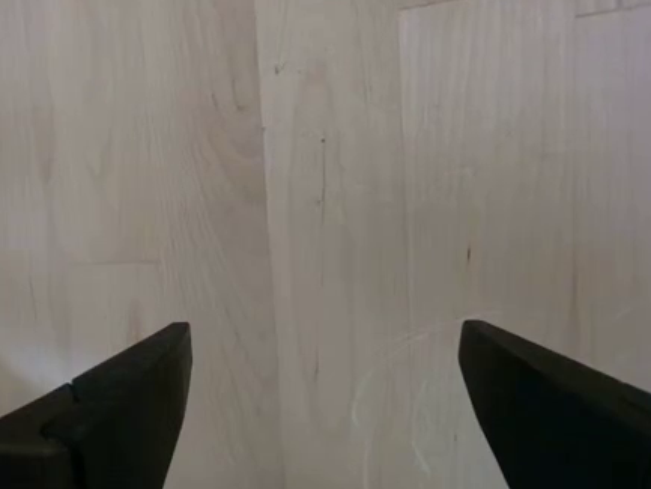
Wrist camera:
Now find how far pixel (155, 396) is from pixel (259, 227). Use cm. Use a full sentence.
The segment joining pixel (259, 227) and pixel (155, 396) has a length of 9.8 cm.
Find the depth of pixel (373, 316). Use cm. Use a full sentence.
From the viewpoint of this photo, pixel (373, 316) is 16.4 cm away.
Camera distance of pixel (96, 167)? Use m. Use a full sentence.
Relative to the camera, pixel (96, 167) sits at a depth of 0.189 m.
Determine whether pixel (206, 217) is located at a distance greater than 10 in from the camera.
no
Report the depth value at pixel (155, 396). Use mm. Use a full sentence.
Seen from the camera, pixel (155, 396) lies at a depth of 79 mm.
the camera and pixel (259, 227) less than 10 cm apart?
no
